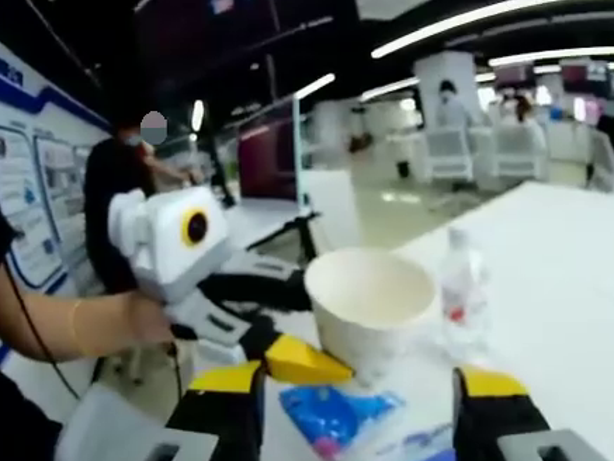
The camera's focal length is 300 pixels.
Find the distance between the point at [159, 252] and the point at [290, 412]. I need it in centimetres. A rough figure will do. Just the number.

26

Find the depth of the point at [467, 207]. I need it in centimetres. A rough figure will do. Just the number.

280

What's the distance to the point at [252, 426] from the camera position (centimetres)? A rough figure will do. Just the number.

7

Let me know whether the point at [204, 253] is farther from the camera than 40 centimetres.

nope

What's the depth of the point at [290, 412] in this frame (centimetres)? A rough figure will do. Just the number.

31

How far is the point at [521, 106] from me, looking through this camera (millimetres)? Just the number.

2071

